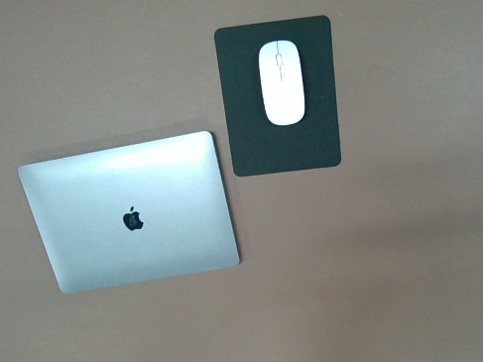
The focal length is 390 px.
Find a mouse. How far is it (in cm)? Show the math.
Location: (280, 63)
Edge pixels: (276, 41), (287, 124)
Apparent span = √((287 - 276)² + (124 - 41)²) = 84 px
Actual span ≈ 11.3 cm
Depth = focal length · actual span / apparent span = 390 · 11.3 / 84 = 52.5 cm
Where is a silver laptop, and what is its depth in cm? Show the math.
Location: (137, 212)
Edge pixels: (40, 232), (225, 197)
Apparent span = √((225 - 40)² + (232 - 197)²) = 188 px
Actual span ≈ 30.4 cm
Depth = focal length · actual span / apparent span = 390 · 30.4 / 188 = 63.1 cm
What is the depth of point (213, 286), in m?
0.64
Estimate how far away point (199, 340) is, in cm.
66.1
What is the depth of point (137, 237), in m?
0.61
